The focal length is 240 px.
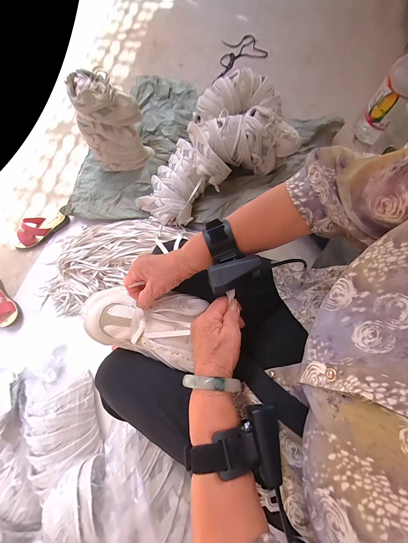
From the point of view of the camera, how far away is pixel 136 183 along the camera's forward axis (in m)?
0.96

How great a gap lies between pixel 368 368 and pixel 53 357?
0.88 metres

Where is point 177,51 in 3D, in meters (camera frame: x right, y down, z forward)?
(-0.143, -1.186, 1.276)

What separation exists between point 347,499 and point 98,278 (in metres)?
0.82

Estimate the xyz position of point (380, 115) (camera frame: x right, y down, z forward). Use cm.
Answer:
(72.8, -64.5, 97.8)

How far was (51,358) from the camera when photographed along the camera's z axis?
765 millimetres

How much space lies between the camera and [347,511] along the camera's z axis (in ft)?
0.52

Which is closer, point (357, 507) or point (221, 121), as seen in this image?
point (357, 507)

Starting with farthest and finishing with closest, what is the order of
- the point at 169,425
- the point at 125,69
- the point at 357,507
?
the point at 125,69
the point at 169,425
the point at 357,507

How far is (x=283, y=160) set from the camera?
0.93 meters

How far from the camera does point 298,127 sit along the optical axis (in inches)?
40.93

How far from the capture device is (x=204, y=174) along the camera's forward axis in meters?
0.80

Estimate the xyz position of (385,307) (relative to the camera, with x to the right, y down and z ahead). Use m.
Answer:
(0.146, 0.029, 0.192)

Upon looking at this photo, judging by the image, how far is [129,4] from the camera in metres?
1.48

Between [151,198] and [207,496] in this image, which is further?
[151,198]

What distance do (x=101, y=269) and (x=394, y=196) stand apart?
0.81 m

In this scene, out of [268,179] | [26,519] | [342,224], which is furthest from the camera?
[268,179]

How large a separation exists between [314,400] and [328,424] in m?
0.02

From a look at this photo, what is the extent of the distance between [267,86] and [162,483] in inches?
54.12

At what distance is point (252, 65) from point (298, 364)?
1564 mm

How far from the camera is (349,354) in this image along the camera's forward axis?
19.3cm

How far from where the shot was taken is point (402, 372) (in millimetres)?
164

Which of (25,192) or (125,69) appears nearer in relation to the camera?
(25,192)
